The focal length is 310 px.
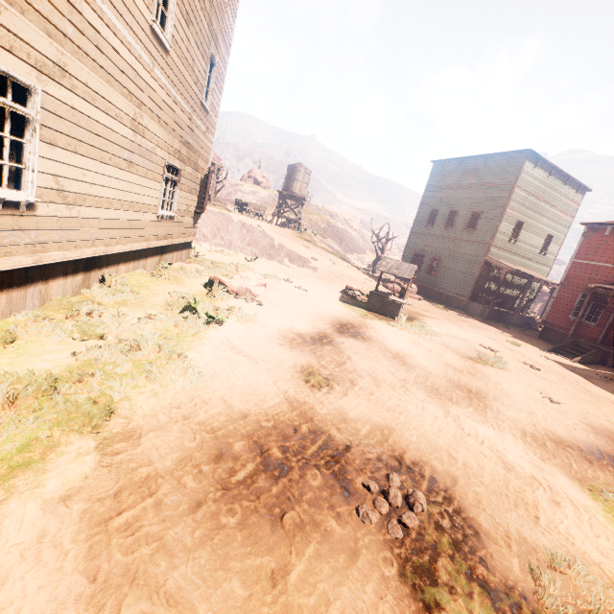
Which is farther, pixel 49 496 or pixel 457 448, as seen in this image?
pixel 457 448

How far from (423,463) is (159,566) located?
3218 mm

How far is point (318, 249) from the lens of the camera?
2914 centimetres

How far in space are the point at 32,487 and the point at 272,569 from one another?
2.00m

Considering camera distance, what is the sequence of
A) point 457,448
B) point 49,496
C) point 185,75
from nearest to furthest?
point 49,496, point 457,448, point 185,75

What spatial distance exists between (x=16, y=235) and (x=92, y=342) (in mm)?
1823

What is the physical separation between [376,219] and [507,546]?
7774 centimetres

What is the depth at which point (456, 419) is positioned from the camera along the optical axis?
5.54 metres

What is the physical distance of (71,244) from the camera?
5.60m

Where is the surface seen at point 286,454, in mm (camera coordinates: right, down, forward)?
(-239, 1703, 3551)

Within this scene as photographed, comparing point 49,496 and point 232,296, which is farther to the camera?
point 232,296

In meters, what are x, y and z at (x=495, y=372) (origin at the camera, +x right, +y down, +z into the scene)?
(5.39, 1.88, 8.77)

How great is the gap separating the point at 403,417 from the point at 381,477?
164 centimetres

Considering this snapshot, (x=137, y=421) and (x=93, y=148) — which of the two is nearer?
(x=137, y=421)

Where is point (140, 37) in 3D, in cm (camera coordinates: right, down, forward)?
(-332, -537, 612)

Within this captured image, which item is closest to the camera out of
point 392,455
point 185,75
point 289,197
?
point 392,455

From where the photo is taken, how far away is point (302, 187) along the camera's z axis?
3181cm

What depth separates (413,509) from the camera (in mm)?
3223

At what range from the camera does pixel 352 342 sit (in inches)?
326

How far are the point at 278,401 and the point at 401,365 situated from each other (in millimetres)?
4122

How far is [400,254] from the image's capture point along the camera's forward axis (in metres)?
62.8

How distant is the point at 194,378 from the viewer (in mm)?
4547

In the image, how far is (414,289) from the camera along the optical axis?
23.2 m
